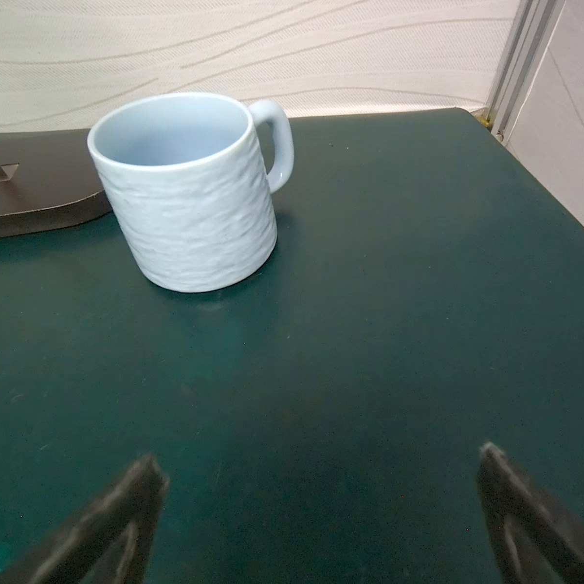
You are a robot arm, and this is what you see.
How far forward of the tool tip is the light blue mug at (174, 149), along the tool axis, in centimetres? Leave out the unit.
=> 18.1
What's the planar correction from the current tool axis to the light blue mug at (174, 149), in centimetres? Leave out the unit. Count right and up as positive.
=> [-9.8, 6.6]
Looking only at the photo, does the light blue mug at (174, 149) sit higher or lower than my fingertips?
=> higher
